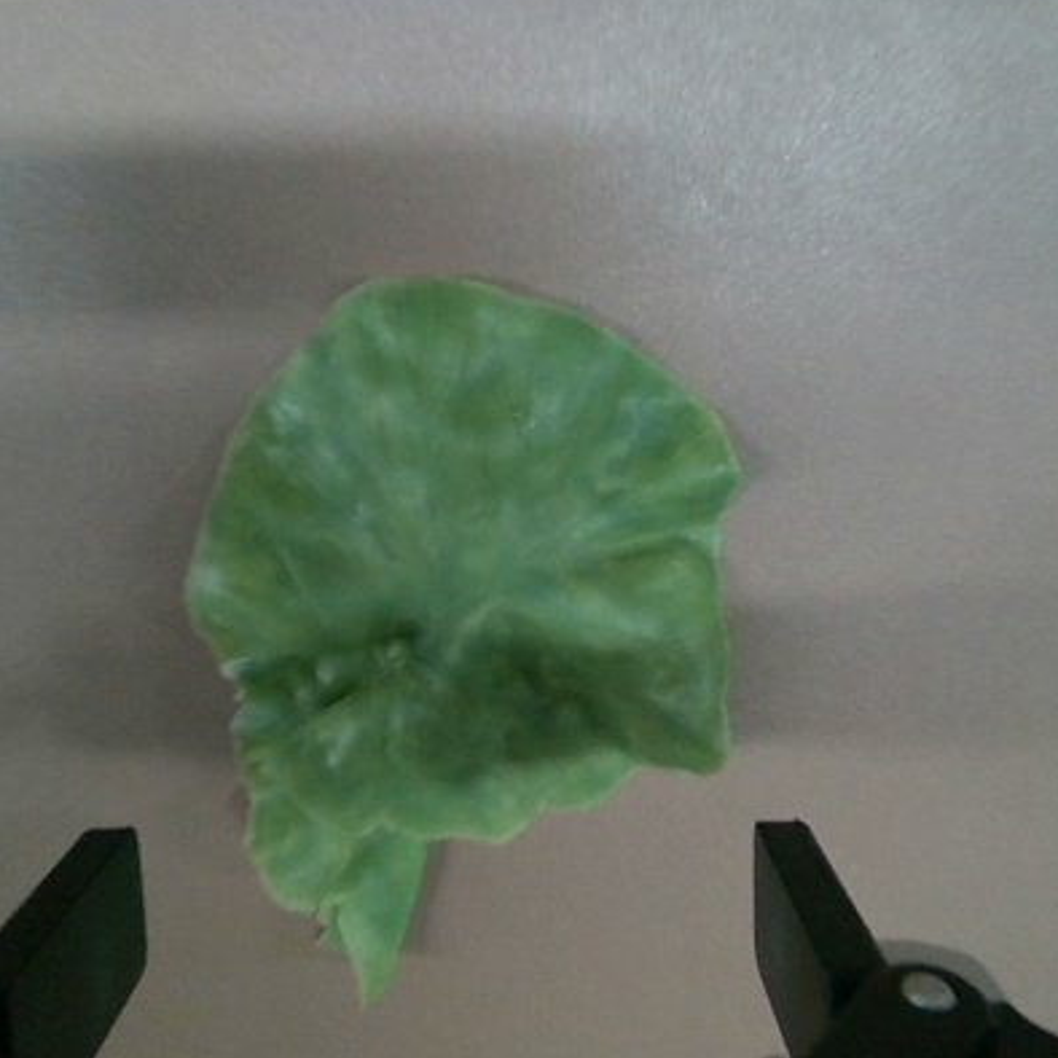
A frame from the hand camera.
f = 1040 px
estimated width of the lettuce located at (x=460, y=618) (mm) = 117
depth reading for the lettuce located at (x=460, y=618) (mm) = 208
